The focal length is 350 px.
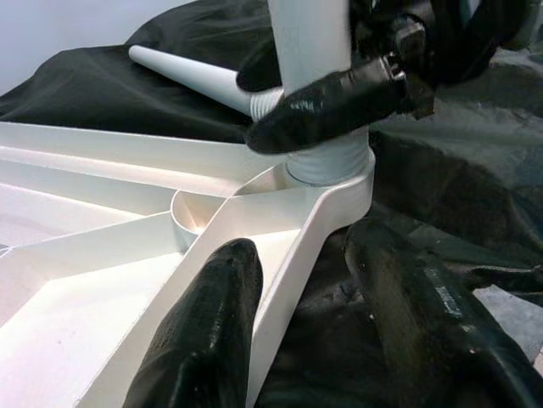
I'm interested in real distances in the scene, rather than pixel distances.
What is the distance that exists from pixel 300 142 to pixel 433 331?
0.108 meters

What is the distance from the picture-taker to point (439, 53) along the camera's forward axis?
0.468ft

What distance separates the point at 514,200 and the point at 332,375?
139mm

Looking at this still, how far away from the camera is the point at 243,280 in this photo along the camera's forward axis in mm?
80

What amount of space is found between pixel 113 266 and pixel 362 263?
16.8 centimetres

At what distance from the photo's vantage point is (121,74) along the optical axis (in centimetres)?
41.5

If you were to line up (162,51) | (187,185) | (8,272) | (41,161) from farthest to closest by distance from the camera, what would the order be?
(162,51), (41,161), (187,185), (8,272)

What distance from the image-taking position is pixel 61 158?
1.045 feet

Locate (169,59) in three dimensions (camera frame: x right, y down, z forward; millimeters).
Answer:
(-119, -168, 384)

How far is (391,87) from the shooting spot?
13.6 centimetres

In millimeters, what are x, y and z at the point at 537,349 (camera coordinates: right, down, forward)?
(108, 58, 136)

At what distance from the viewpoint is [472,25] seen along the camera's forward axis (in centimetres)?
13.7

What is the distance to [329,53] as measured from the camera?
0.143m

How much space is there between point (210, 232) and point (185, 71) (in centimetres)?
24.4

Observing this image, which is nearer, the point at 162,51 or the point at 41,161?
the point at 41,161

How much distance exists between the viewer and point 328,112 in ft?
0.462

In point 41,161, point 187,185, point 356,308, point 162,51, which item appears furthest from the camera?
point 162,51

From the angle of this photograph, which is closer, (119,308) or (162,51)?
(119,308)

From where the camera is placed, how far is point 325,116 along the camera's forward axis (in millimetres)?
142

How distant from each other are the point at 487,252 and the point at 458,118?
0.119 m

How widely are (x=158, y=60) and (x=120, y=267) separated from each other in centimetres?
29.2

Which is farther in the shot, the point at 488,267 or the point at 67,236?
the point at 67,236

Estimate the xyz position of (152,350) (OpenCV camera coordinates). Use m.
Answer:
(-0.022, 0.026, 0.061)
